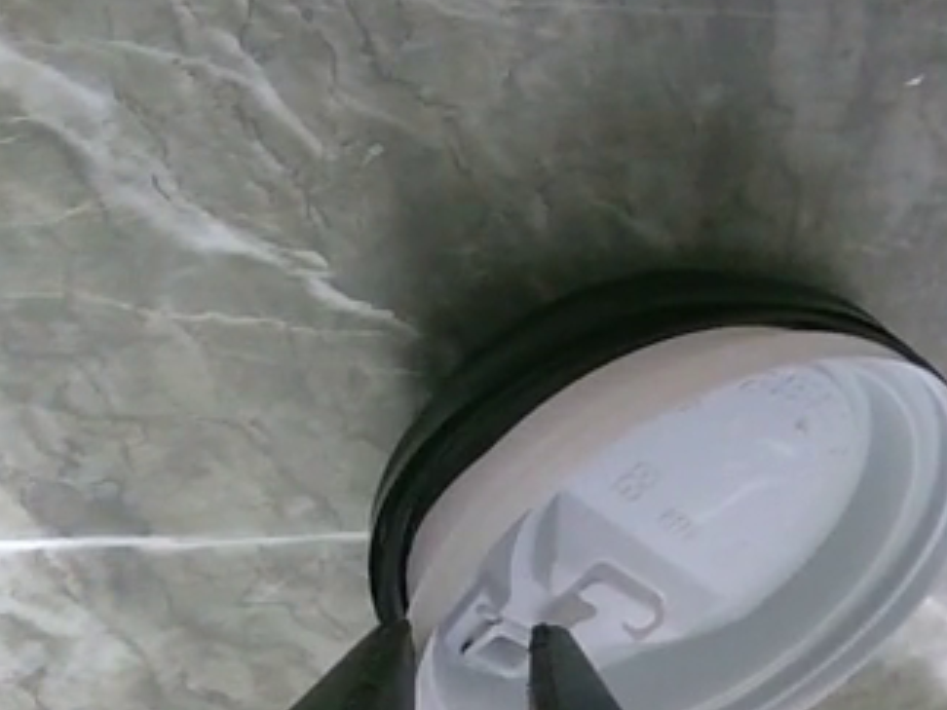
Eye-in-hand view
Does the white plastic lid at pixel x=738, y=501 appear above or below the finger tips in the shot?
In the shot, the white plastic lid at pixel x=738, y=501 is above the finger tips.
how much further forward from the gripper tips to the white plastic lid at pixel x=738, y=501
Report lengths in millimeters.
Close to 32 mm.
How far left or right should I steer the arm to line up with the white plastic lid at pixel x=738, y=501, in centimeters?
Maybe 4.0 cm right.
